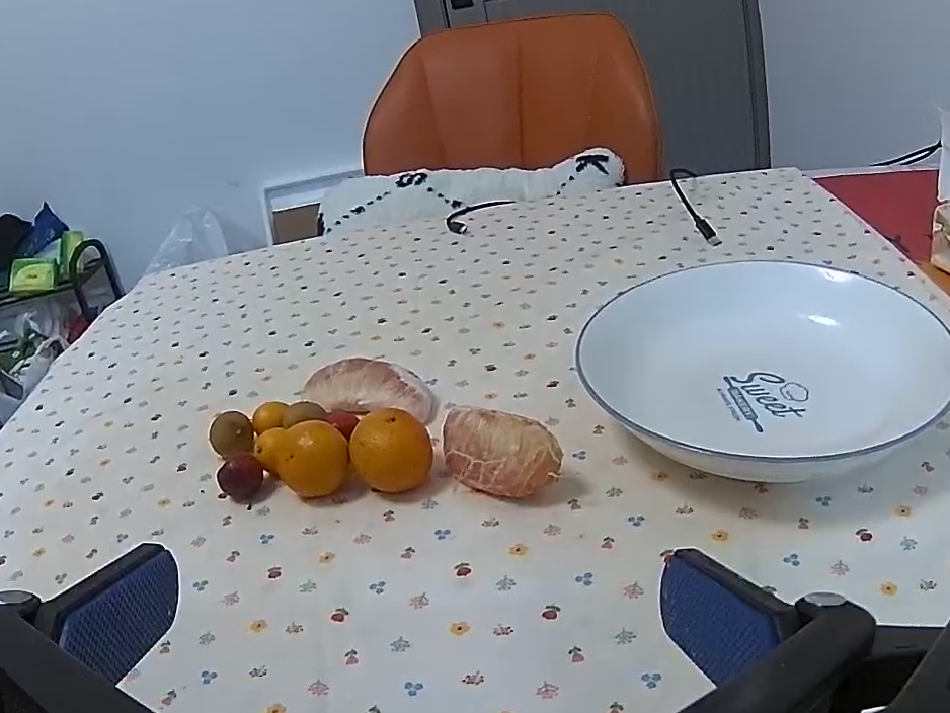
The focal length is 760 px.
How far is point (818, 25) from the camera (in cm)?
135.1
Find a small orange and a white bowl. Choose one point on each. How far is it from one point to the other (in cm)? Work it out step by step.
Small orange: at (391, 451), depth ≈ 35.7 cm
White bowl: at (774, 373), depth ≈ 38.5 cm
Gap in the image plane ≈ 21.2 cm
Depth gap = 38.5 − 35.7 = 2.8 cm
Distance = √(gap in the image plane² + depth gap²) = √(21.2² + 2.8²) = 21.4 cm
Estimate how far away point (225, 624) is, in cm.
31.2
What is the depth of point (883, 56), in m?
1.13
